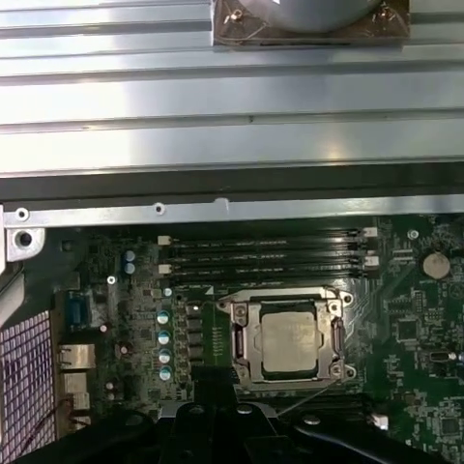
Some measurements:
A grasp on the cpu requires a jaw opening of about 44mm.
